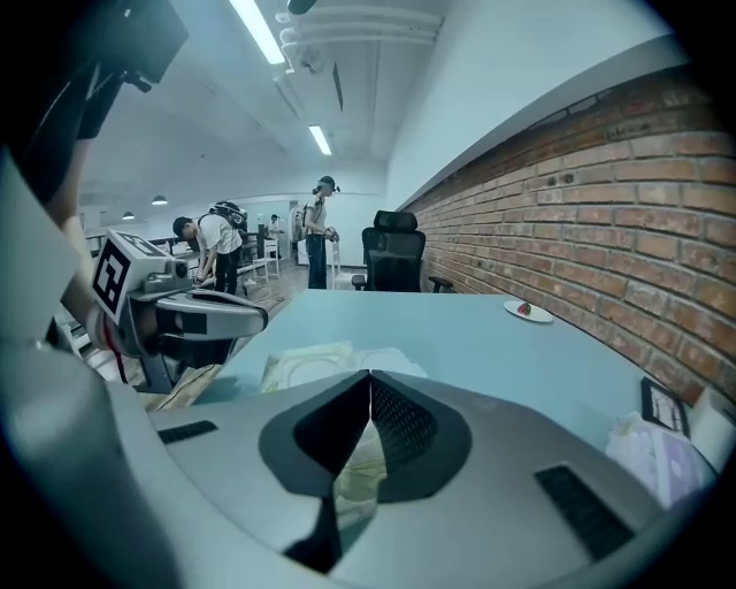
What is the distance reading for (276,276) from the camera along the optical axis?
366.8 cm

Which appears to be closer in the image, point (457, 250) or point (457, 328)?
point (457, 328)

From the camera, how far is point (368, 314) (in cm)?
41.4

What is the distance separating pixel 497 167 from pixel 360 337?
3.178 ft

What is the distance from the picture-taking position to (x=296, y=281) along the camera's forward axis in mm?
3395

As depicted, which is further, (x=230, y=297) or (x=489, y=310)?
(x=489, y=310)

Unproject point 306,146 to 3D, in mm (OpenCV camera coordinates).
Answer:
(-1634, -3630, 3526)

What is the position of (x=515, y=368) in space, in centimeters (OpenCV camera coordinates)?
(23.7, 12.9, 22.1)

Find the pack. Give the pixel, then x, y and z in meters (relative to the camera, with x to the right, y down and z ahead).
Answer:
(303, 369), at (-0.063, 0.074, 0.146)

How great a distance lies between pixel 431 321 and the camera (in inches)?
15.29

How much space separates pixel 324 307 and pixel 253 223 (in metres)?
5.422

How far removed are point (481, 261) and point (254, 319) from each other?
3.246 feet

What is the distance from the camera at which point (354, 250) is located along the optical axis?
4588 millimetres

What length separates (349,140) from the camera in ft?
10.370

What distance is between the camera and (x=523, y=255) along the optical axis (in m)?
0.543

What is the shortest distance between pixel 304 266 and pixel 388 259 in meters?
4.174

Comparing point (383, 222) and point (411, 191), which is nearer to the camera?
point (383, 222)

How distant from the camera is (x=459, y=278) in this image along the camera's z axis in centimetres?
105.0
